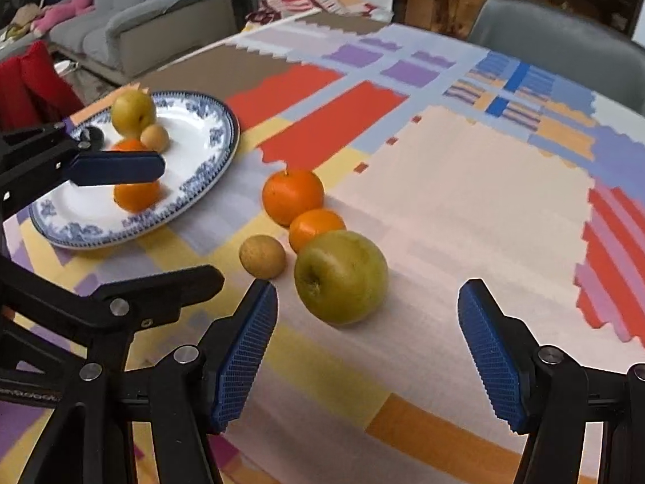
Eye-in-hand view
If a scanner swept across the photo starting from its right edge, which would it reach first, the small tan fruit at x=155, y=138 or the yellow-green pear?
The yellow-green pear

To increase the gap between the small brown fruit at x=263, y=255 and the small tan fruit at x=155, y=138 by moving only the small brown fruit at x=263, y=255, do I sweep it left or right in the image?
Right

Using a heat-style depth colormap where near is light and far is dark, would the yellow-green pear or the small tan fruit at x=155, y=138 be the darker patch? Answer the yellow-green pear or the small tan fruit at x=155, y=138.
The small tan fruit

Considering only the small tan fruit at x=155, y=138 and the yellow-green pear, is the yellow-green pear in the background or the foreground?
The foreground

